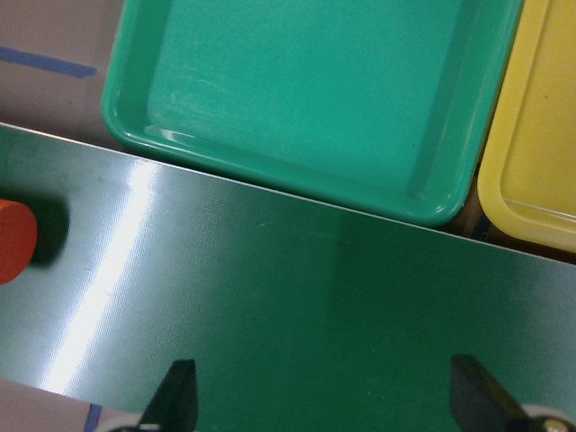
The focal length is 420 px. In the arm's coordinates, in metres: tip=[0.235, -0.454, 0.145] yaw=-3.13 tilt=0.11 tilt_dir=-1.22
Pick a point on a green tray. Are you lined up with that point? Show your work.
Green tray: at (345, 103)
Spot straight below the gripper: (316, 315)
Gap right in the picture ≈ 0.026 m
Gap up in the picture ≈ 0.137 m
Picture right, in the arm's axes = (cos(yaw), sin(yaw)) = (cos(-3.13), sin(-3.13)) = (-1.000, -0.012)
Picture up, in the arm's axes = (-sin(yaw), cos(yaw)) = (0.012, -1.000)
Move = gap right × picture right + gap up × picture up = 0.026 × (-1.000, -0.012) + 0.137 × (0.012, -1.000) = (-0.024, -0.137) m
Target = tip + move = (0.235, -0.454) + (-0.024, -0.137) = (0.211, -0.591) m
Length of the move = √((-0.024)² + (-0.137)²) = 0.139 m
Lined up (within 0.02 m)? 0.139 ≥ 0.02, so no
